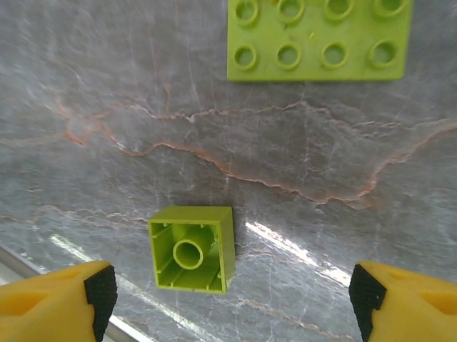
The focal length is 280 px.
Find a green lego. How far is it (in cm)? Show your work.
Pixel: (286, 39)
Edges: (228, 40), (408, 40)
Size in the image = 408 - 228 = 180 px
True size ≈ 6.3 cm
Distance from the camera = focal length × true size / size in the image = 280 × 6.3 / 180 = 9.8 cm
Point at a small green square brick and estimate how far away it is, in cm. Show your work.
Pixel: (193, 240)
Edges: (192, 206), (192, 290)
Size in the image = 290 - 206 = 84 px
True size ≈ 3.5 cm
Distance from the camera = focal length × true size / size in the image = 280 × 3.5 / 84 = 11.7 cm
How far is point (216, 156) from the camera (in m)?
0.13
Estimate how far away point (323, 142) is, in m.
0.12
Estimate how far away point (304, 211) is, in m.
0.12
